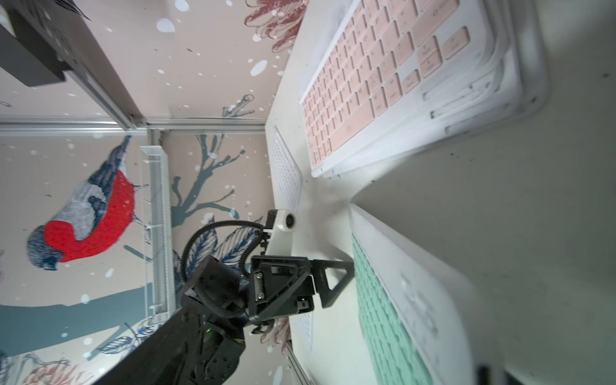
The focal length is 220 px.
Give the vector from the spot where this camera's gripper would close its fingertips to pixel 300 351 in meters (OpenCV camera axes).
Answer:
(-0.016, 0.357, 0.493)

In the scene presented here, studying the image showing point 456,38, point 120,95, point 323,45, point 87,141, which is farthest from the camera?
point 87,141

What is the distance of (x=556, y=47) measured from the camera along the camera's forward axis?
0.352ft

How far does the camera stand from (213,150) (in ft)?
2.52

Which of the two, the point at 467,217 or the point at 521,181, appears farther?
the point at 467,217

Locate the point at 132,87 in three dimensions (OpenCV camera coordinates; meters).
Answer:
(-0.448, -0.248, 0.557)

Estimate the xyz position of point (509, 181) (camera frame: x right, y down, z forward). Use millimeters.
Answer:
(121, -5, 129)

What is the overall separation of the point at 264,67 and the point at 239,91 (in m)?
0.12

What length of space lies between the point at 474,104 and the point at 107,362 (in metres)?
0.93

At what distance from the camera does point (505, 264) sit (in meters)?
0.14

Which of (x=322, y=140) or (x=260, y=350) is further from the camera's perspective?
(x=260, y=350)

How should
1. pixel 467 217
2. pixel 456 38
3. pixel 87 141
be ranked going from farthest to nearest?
pixel 87 141 > pixel 467 217 > pixel 456 38

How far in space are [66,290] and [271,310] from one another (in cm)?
71.8

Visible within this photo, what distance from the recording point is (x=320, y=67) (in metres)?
0.26

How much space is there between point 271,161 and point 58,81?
469 millimetres

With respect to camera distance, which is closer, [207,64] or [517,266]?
[517,266]

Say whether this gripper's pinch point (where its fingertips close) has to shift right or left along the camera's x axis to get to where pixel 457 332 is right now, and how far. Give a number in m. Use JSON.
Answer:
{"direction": "right", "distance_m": 0.035}

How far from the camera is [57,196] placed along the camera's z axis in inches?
24.01

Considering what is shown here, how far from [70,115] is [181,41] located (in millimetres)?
444

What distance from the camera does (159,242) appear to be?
0.65 m

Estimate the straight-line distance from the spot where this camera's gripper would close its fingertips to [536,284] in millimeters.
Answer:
132

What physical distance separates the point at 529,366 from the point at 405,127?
0.16 metres

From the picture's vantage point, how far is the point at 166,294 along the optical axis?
0.63 meters

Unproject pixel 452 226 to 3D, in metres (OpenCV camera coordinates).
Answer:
(0.111, 0.025, 0.164)

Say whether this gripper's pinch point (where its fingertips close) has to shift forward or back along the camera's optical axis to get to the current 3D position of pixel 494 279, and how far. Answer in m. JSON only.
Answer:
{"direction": "forward", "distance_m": 0.046}

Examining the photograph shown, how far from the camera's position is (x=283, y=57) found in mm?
529

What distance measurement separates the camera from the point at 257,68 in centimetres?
55.9
